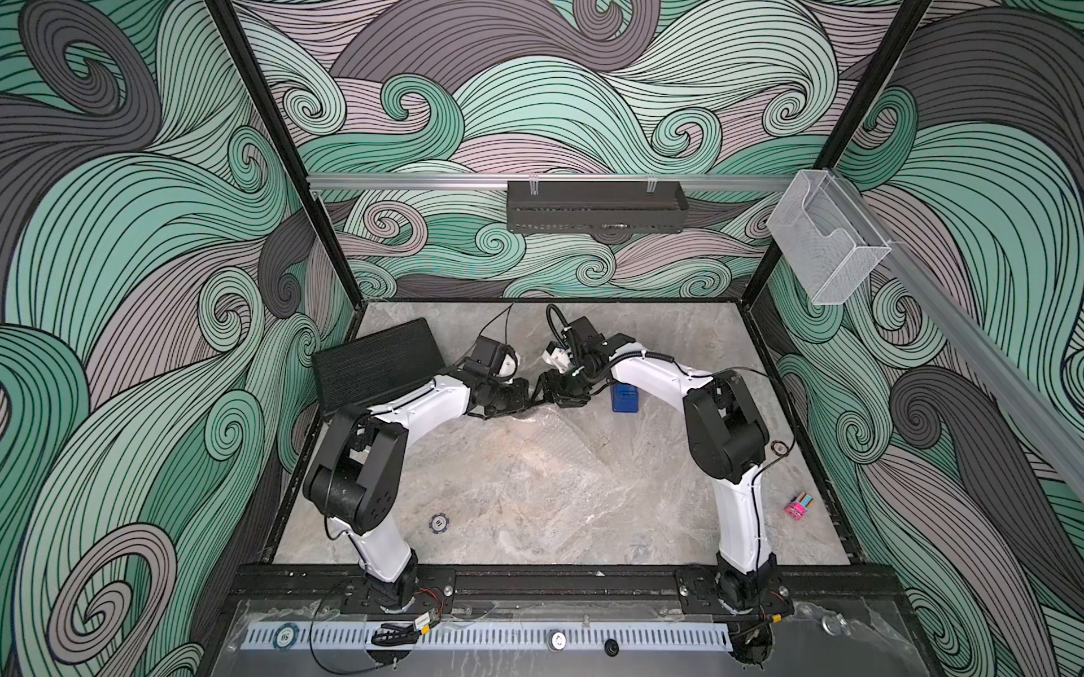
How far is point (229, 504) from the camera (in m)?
0.759
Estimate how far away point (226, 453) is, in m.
0.754
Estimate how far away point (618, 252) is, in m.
1.167
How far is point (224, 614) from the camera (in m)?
0.731
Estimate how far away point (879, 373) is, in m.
0.812
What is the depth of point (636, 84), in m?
0.829
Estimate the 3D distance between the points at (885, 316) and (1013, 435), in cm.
27.6
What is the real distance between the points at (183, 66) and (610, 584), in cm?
115.4
